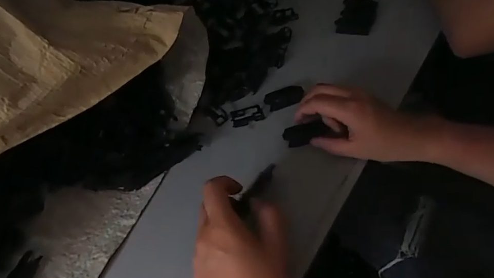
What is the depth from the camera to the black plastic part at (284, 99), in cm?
44.5
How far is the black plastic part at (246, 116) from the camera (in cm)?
44.2
